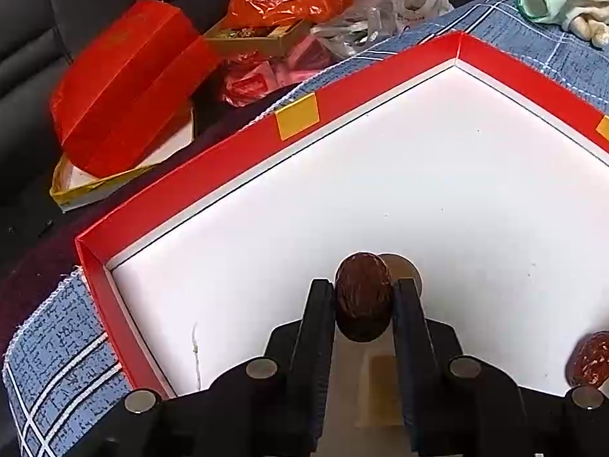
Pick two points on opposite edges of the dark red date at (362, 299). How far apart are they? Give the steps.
Physical span ≈ 2.7 cm
Opposite edges: (361, 252), (364, 342)
Span in the image = √((364 - 361)² + (342 - 252)²) = 90 px
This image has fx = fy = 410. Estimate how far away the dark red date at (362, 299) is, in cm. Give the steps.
Distance from the camera = focal length × physical span / span in the image = 410 × 2.7 / 90 = 12.3 cm
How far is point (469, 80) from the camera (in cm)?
26.1
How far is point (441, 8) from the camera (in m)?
0.867
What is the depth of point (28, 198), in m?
0.640
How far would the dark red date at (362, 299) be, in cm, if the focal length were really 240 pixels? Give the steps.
Distance from the camera = focal length × physical span / span in the image = 240 × 2.7 / 90 = 7.2 cm
